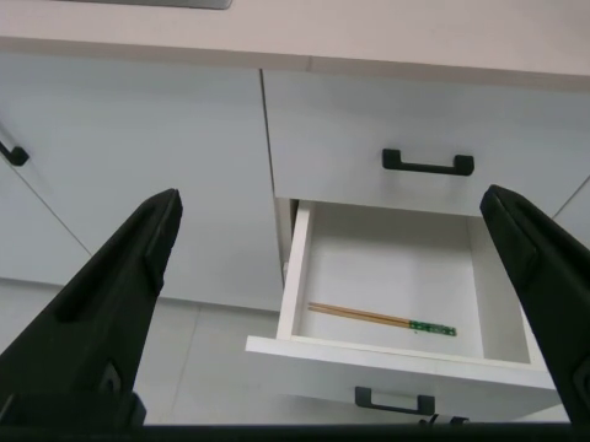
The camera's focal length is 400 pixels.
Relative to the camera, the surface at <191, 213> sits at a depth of 21.3 inches.
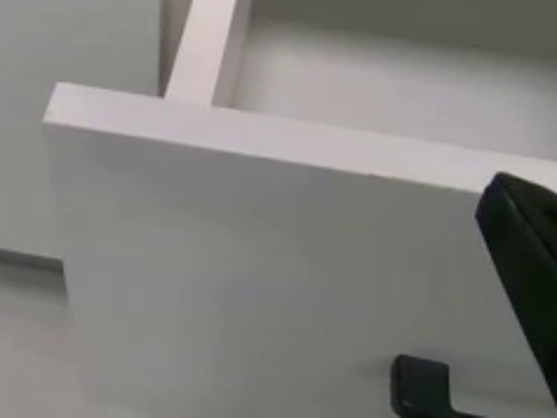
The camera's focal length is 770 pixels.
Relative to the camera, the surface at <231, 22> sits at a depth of 15.2 inches.
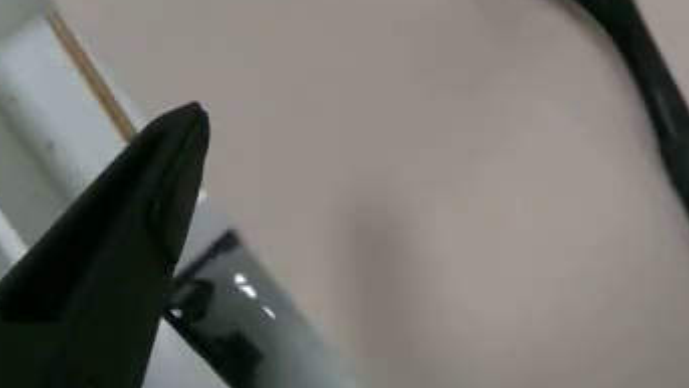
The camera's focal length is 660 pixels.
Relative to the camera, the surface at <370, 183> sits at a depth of 8.8 inches.
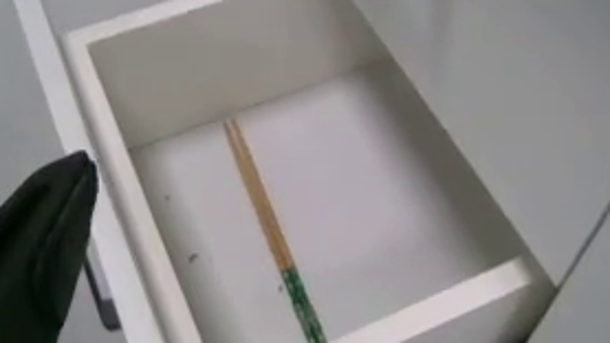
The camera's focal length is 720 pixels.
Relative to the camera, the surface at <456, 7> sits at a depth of 15.2 inches.
